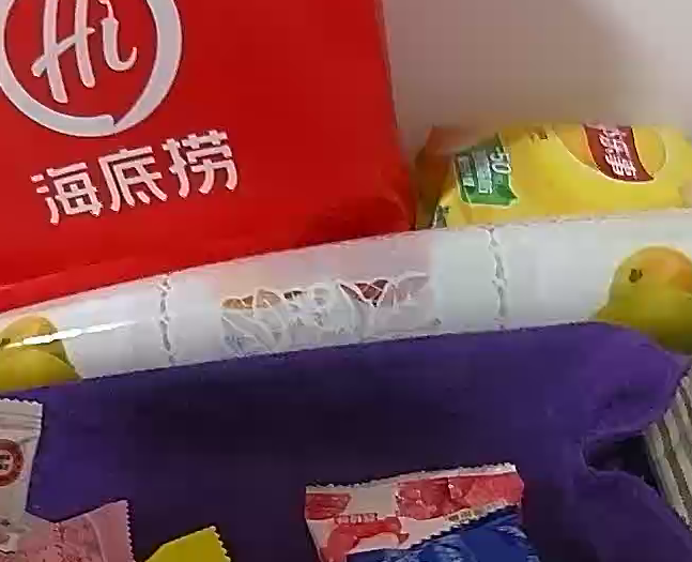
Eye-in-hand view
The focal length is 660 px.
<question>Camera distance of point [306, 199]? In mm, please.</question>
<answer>Roughly 271 mm</answer>
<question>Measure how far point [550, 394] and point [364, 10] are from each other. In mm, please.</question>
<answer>Roughly 151 mm</answer>
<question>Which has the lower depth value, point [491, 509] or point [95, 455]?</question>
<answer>Point [491, 509]</answer>
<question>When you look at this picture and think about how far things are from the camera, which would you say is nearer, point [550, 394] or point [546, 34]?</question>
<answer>Point [550, 394]</answer>
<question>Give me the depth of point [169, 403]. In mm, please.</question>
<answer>Roughly 238 mm</answer>
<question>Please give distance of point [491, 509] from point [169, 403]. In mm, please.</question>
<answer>Roughly 126 mm</answer>
